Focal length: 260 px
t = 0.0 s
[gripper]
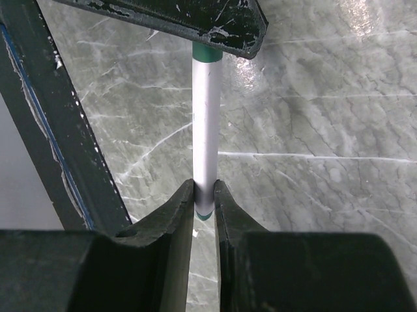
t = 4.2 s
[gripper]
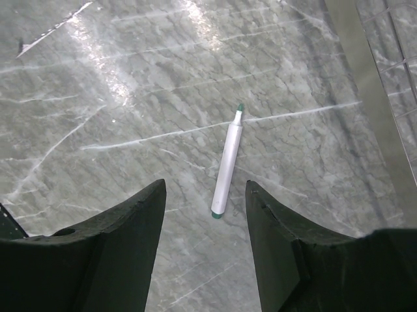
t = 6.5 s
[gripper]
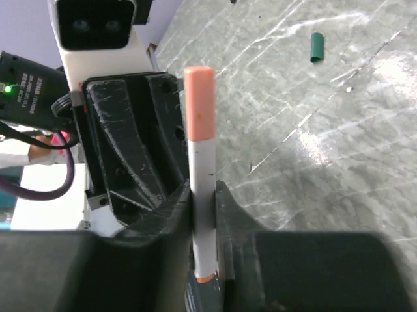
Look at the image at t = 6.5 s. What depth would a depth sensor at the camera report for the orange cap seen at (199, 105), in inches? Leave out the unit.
4.2

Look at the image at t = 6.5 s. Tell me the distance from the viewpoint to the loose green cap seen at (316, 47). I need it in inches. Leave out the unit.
10.8

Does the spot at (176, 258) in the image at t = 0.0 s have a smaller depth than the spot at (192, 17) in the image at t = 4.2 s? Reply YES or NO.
YES.

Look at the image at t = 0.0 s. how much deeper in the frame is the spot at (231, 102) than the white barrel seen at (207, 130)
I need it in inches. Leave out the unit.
2.7

